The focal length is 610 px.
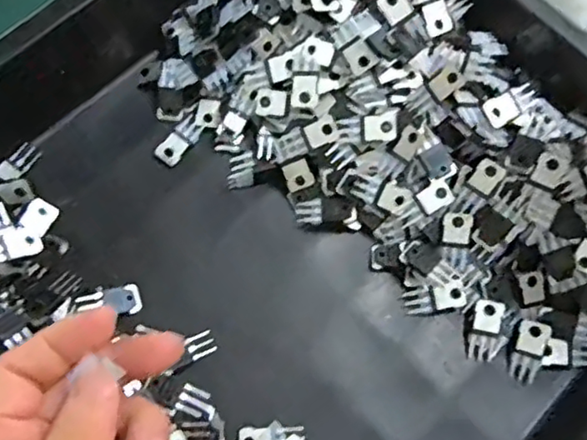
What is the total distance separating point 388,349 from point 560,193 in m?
0.13

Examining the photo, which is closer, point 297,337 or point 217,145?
point 297,337

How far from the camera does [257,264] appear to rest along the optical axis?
0.36 meters

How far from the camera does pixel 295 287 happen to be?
0.36 m

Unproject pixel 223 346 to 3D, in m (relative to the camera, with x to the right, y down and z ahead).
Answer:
(-0.040, 0.072, 0.341)

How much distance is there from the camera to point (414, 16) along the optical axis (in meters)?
0.35

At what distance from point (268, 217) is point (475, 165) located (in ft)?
0.41

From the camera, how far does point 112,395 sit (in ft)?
0.74

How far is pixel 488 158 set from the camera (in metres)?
0.36

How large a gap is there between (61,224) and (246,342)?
0.431 ft

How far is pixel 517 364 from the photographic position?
0.35 m

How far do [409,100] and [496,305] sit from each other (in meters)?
0.13

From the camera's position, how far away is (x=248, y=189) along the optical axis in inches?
14.75

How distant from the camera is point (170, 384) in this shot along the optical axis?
32.2 centimetres

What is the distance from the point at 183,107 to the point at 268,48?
0.07 meters

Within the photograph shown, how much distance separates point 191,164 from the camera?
0.38 m

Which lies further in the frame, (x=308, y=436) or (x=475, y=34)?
(x=475, y=34)

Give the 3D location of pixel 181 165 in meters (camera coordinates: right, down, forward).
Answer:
(-0.070, -0.034, 0.380)

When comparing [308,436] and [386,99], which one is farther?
[386,99]

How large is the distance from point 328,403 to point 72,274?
161 mm

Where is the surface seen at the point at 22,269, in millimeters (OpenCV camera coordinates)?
(-154, 28, 338)
